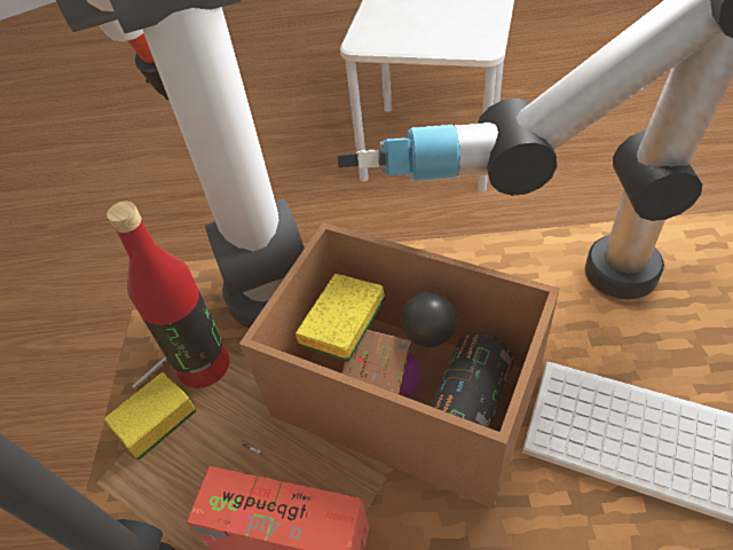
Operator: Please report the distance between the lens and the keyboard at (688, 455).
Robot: approx. 713 mm
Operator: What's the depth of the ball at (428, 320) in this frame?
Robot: approx. 715 mm
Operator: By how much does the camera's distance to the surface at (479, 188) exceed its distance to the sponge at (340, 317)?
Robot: approx. 1196 mm
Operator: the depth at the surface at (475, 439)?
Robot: approx. 599 mm
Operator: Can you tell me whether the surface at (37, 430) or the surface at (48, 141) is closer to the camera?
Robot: the surface at (37, 430)
